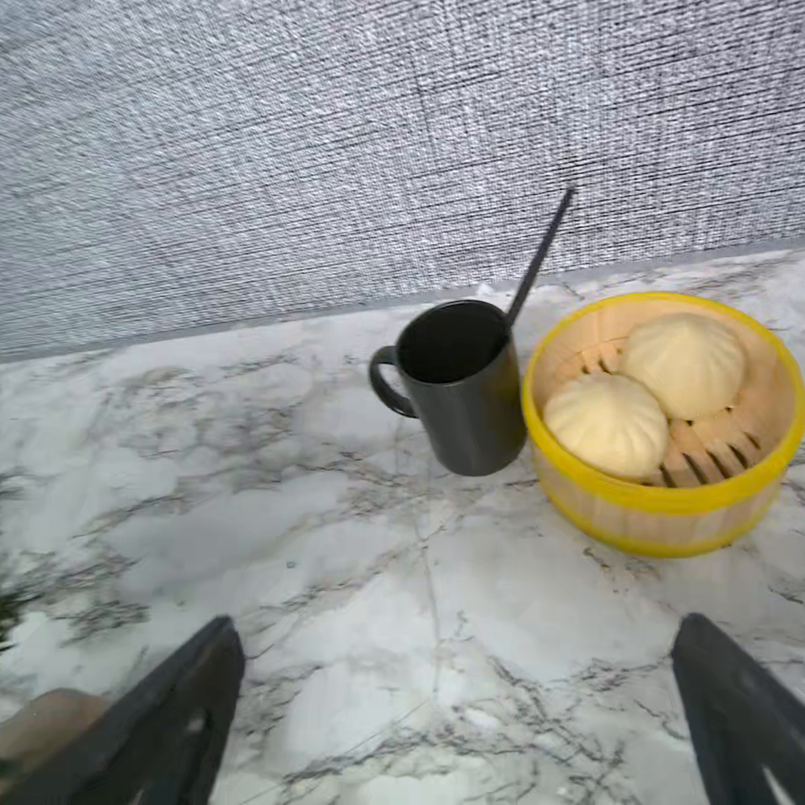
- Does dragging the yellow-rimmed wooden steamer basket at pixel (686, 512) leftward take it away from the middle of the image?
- no
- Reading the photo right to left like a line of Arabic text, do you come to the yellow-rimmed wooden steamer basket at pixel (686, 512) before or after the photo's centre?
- before
